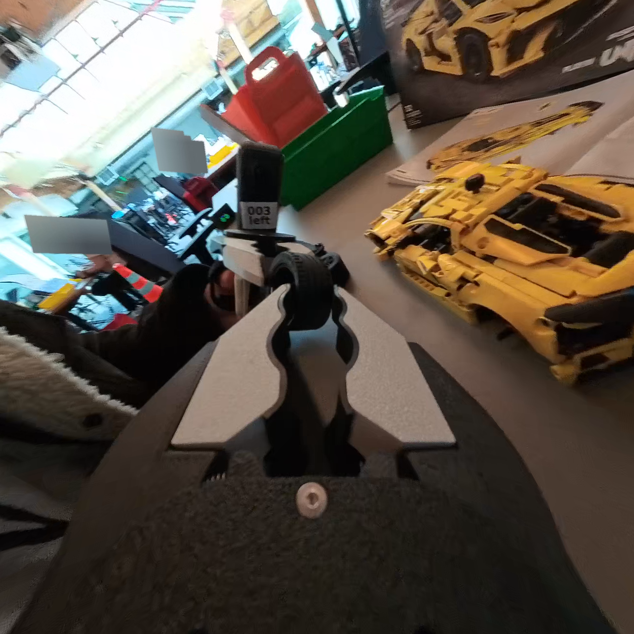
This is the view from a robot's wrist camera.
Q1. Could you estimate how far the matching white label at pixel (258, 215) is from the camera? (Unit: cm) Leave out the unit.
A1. 29

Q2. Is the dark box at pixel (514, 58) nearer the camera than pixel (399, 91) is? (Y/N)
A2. Y

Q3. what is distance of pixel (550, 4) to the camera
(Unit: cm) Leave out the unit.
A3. 32

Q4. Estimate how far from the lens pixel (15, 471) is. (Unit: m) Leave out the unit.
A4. 0.21

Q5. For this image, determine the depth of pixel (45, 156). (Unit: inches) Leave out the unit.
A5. 183

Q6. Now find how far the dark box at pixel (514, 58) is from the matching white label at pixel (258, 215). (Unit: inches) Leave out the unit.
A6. 17

